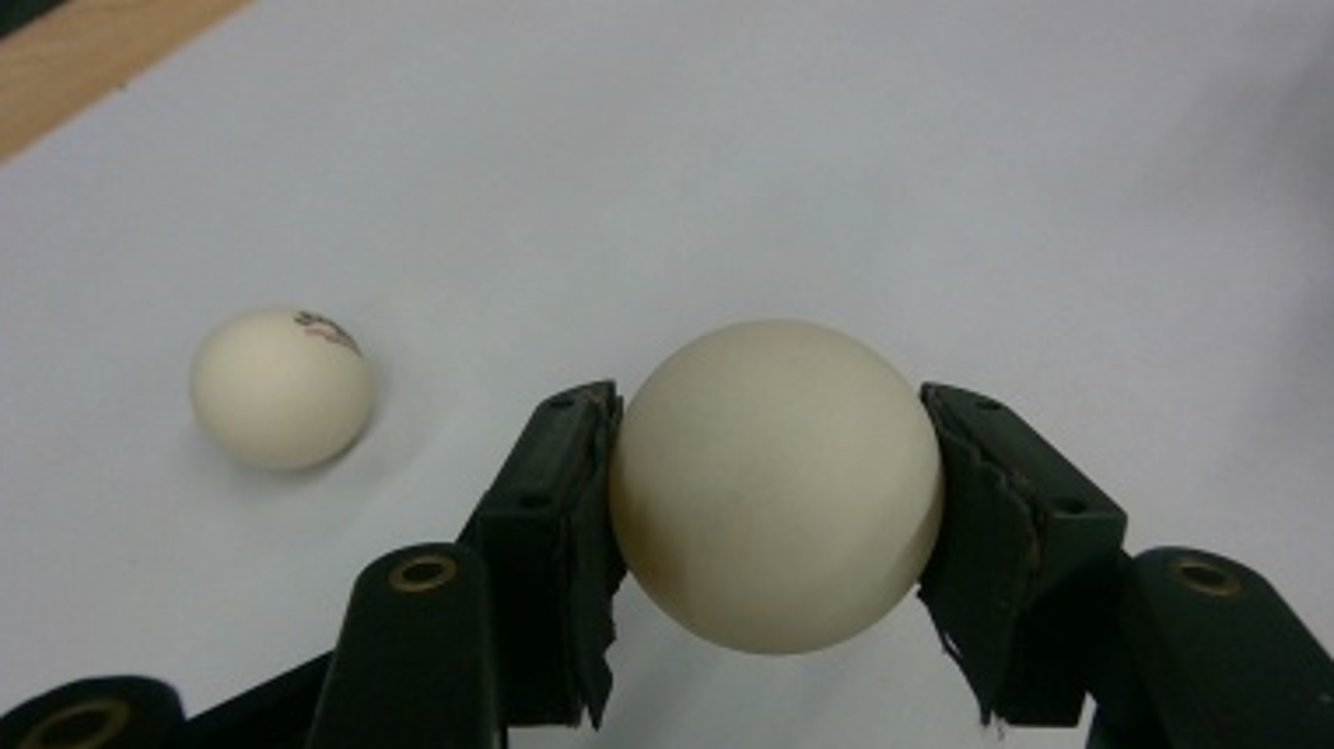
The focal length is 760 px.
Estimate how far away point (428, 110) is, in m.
0.256
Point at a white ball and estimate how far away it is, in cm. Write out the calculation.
Pixel: (281, 376)
Endpoints: (281, 309), (281, 467)
Apparent size = 467 − 309 = 158 px
Real size ≈ 3.7 cm
Depth = focal length × real size ÷ apparent size = 760 × 3.7 ÷ 158 = 17.8 cm
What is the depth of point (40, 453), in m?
0.199
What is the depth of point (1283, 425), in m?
0.200
